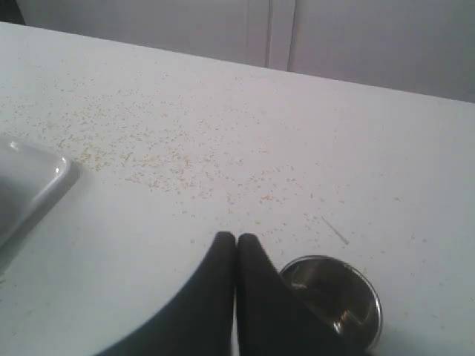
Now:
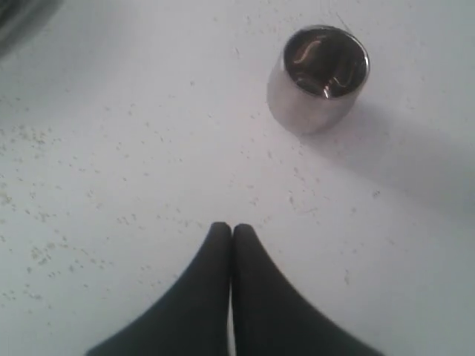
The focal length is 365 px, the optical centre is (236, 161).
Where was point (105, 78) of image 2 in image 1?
[63, 324]
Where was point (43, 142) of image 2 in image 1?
out of view
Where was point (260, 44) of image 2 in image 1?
hidden
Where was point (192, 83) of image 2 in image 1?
hidden
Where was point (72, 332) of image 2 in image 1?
out of view
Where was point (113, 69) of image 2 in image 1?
[76, 310]
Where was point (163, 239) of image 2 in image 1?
out of view
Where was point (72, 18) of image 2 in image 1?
[36, 249]
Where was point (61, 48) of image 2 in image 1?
[17, 289]
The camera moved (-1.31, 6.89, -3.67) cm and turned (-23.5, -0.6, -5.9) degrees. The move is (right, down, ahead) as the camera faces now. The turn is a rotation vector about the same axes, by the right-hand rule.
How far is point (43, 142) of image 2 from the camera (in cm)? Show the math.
Same point in image 1: out of view, so can't triangulate
Depth ~ 33.5 cm
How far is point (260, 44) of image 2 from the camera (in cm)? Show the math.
Same point in image 1: hidden, so can't triangulate
Depth ~ 38.4 cm
